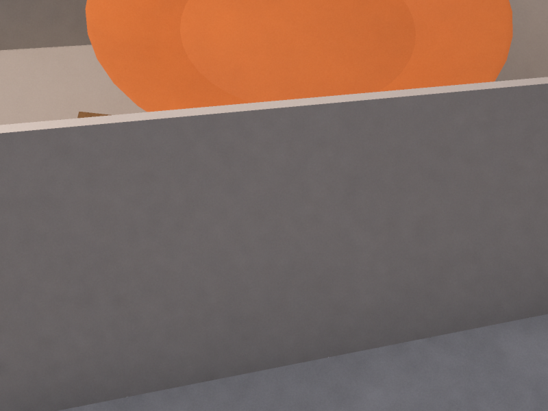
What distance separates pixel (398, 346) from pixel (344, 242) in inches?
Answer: about 4.0 in
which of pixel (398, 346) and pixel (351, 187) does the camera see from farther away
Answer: pixel (398, 346)
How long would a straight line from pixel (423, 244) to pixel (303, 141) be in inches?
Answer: about 4.1 in
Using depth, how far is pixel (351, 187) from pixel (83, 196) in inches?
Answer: about 4.4 in
